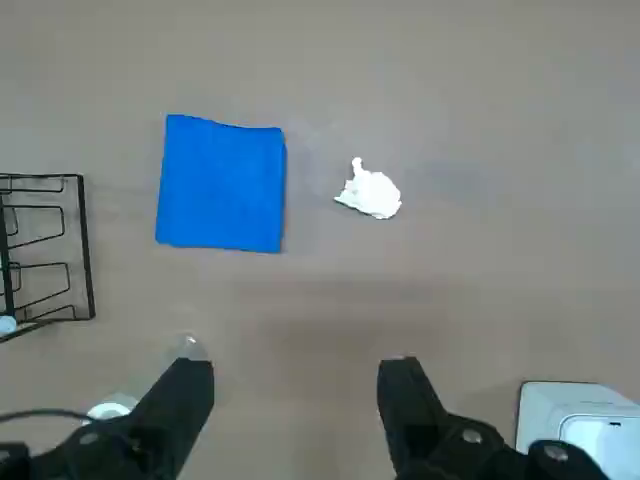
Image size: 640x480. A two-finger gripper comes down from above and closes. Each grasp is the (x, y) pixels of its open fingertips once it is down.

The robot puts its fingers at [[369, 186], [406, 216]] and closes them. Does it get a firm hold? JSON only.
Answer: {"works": false, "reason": "finger_hits_object"}

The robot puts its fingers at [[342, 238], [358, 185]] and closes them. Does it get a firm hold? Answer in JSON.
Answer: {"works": false, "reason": "finger_hits_object"}

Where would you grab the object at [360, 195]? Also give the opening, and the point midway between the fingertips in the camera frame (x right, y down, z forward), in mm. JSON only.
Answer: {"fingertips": [[362, 219], [384, 168]], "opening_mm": 84, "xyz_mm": [76, -76, 586]}

